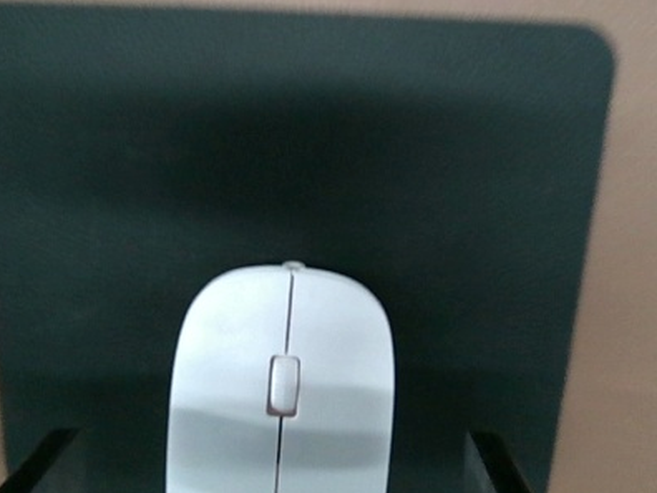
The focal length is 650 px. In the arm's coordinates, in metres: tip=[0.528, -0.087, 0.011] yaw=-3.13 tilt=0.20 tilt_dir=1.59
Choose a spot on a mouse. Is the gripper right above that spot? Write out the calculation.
Mouse: at (281, 399)
Going straight down, the gripper lands at: (277, 441)
Gap right in the image ≈ 0.001 m
Gap up in the image ≈ 0.012 m
Image right, in the arm's axes = (cos(yaw), sin(yaw)) = (cos(-3.13), sin(-3.13)) = (-1.000, -0.012)
Image up, in the arm's axes = (-sin(yaw), cos(yaw)) = (0.012, -1.000)
Move = gap right × image right + gap up × image up = 0.001 × (-1.000, -0.012) + 0.012 × (0.012, -1.000) = (-0.001, -0.012) m
Goal = tip + move = (0.528, -0.087) + (-0.001, -0.012) = (0.527, -0.099) m
Length of the move = √((-0.001)² + (-0.012)²) = 0.012 m
Lined up (within 0.02 m)? 0.012 < 0.02, so yes
